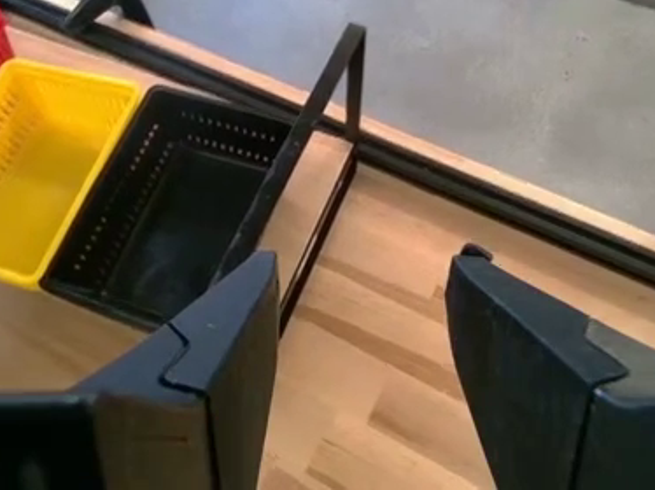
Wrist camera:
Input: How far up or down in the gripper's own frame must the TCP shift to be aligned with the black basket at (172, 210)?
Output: The up/down offset of the black basket at (172, 210) from the tool axis, in the tool frame, is 117 millimeters down.
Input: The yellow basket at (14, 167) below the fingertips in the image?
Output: No.
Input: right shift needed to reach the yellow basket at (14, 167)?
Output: No.
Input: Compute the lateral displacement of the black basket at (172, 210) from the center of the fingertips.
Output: From here, 117 millimeters left.
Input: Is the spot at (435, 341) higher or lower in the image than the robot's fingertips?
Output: In the image, the spot at (435, 341) appears lower than the robot's fingertips.
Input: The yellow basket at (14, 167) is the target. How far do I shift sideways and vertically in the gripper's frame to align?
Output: It's 263 millimeters left and 103 millimeters down in the gripper's frame.
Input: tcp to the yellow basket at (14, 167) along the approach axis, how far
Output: About 350 millimeters.
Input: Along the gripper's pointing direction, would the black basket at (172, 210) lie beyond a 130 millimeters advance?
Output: Yes.
